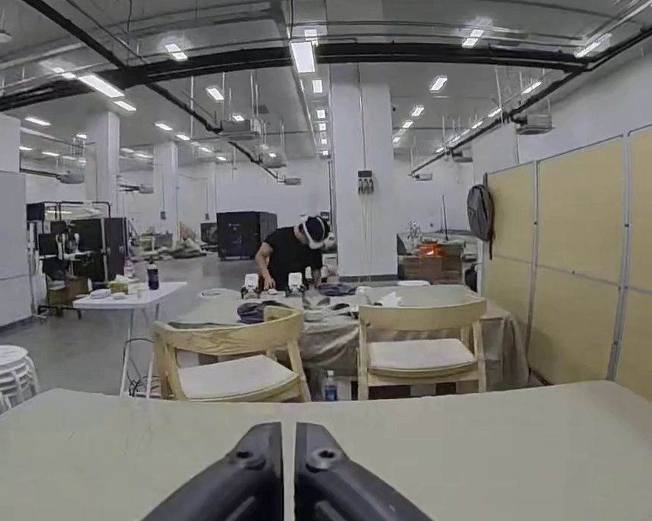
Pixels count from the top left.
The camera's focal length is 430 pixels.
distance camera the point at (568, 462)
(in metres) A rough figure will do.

0.83 meters

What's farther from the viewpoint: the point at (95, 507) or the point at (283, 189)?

The point at (283, 189)

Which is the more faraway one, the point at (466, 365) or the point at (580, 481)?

The point at (466, 365)

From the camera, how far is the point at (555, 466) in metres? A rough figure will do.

0.83 meters

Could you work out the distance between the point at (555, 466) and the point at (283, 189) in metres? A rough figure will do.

8.03 meters

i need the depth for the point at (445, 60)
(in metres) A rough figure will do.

6.33 meters

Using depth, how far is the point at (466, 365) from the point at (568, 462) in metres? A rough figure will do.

0.91 meters

